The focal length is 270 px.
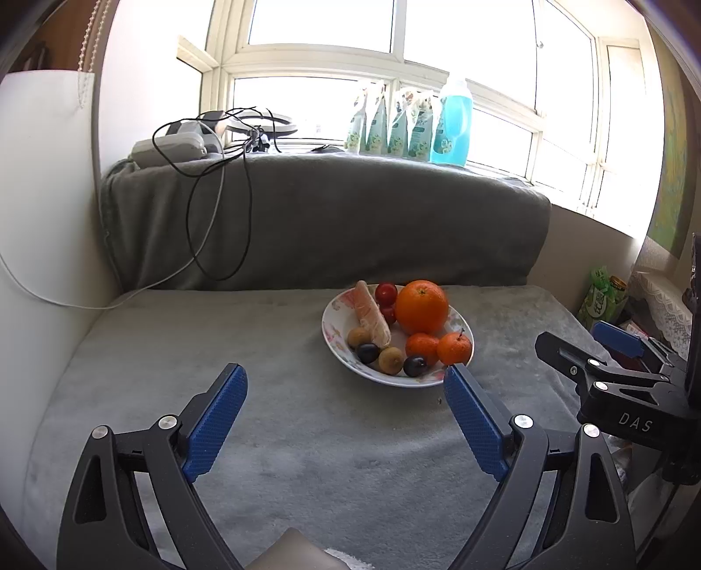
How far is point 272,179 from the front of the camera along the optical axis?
33.1 cm

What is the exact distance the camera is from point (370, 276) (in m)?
0.442

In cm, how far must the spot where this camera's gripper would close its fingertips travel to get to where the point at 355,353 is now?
15.6

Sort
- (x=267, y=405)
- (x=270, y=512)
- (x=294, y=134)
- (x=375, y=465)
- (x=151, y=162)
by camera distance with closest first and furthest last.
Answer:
1. (x=270, y=512)
2. (x=375, y=465)
3. (x=267, y=405)
4. (x=151, y=162)
5. (x=294, y=134)

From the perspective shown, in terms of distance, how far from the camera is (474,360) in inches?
11.77

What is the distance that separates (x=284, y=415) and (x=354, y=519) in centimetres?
11.5

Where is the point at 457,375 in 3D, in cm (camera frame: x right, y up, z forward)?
(4.5, -3.4, 9.9)

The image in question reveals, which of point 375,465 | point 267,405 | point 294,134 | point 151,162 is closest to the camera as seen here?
point 375,465

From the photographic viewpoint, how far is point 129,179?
0.914 ft

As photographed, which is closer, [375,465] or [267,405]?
[375,465]

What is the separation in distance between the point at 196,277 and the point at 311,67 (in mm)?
934

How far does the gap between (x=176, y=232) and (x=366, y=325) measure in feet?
1.006

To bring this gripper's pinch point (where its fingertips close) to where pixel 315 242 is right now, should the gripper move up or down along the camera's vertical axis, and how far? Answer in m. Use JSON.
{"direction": "up", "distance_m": 0.108}

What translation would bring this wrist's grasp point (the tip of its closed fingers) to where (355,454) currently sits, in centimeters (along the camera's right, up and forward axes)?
(0.9, -10.2, 6.6)

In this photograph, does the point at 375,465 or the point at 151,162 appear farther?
the point at 151,162

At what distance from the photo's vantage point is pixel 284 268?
40.7 centimetres

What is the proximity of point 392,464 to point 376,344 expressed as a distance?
0.407 feet

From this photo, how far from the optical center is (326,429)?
0.217 meters

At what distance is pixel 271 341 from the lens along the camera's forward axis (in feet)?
1.005

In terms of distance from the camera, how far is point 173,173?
29.5 centimetres

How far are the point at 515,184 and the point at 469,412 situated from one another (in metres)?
0.506

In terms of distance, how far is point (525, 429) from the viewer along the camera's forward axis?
0.062 m

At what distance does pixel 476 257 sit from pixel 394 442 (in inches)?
14.60

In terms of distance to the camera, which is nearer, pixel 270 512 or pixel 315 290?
pixel 270 512

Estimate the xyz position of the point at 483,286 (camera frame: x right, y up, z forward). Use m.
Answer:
(0.260, 0.009, 0.461)

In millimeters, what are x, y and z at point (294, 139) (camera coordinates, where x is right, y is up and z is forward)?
(-196, 588, 911)

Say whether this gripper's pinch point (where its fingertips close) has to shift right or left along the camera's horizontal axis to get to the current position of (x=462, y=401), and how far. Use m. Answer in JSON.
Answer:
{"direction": "right", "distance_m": 0.045}
